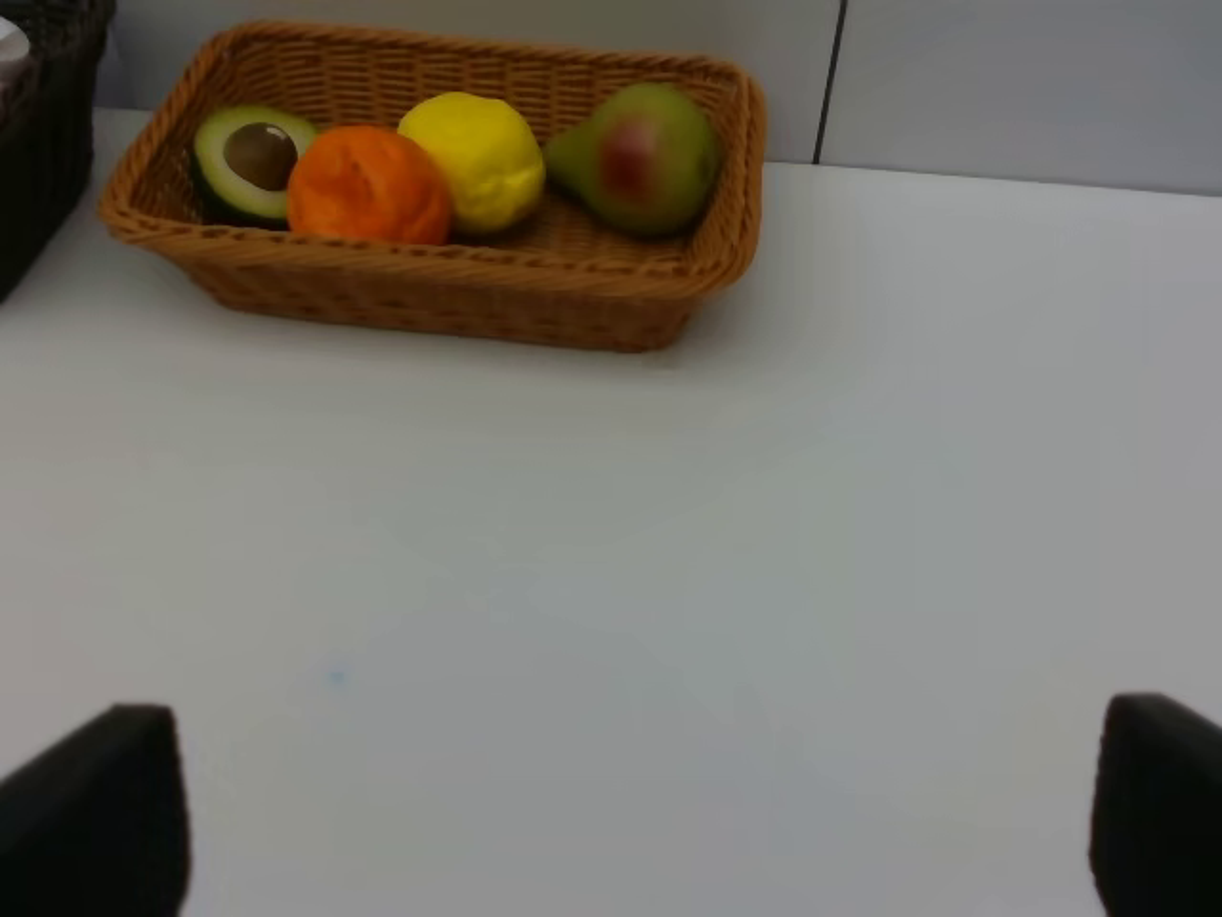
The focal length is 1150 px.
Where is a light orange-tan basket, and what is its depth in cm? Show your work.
Location: (459, 304)
Edges: (122, 158), (760, 212)
Size in the image = sqrt((760 - 122)**2 + (212 - 158)**2) = 640 px
True size ~ 28.6 cm
Depth = focal length * true size / size in the image = 1150 * 28.6 / 640 = 51.4 cm
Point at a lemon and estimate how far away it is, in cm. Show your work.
Location: (472, 161)
Edges: (443, 94), (517, 223)
Size in the image = sqrt((517 - 443)**2 + (223 - 94)**2) = 149 px
True size ~ 7.0 cm
Depth = focal length * true size / size in the image = 1150 * 7.0 / 149 = 54.0 cm
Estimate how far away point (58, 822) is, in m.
0.094
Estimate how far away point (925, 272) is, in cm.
58.2
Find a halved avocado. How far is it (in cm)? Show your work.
Location: (252, 161)
Edges: (191, 147), (287, 179)
Size in the image = sqrt((287 - 191)**2 + (179 - 147)**2) = 101 px
True size ~ 4.7 cm
Depth = focal length * true size / size in the image = 1150 * 4.7 / 101 = 53.5 cm
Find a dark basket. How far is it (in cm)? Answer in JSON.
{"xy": [41, 132], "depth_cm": 53.6}
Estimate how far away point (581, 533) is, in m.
0.456
